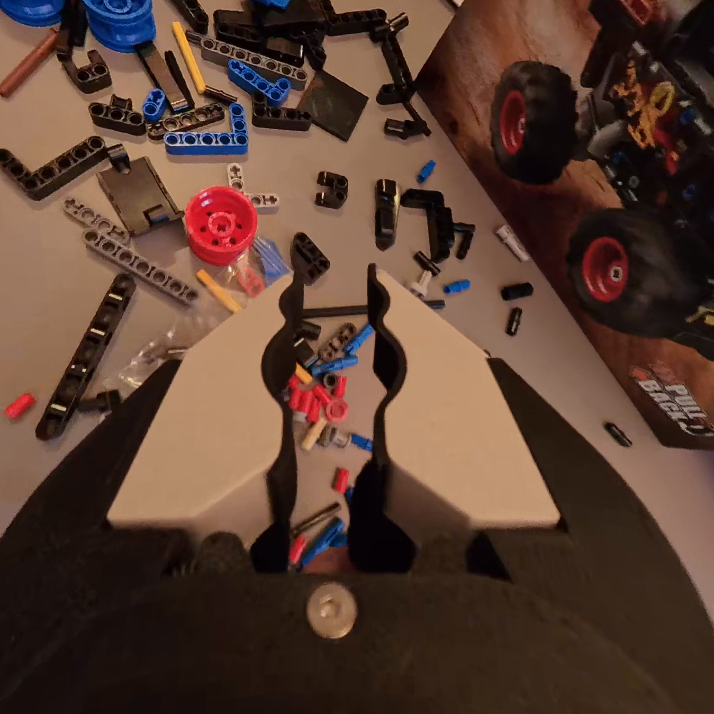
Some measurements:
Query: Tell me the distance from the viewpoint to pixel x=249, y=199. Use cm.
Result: 20.0 centimetres
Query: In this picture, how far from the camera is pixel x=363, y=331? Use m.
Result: 0.209 metres
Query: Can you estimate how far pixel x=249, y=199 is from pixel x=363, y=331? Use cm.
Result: 8.6 centimetres
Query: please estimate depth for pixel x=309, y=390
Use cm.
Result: 20.1 centimetres
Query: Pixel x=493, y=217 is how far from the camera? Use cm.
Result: 24.8 centimetres
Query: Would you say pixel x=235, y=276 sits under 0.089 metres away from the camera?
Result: no
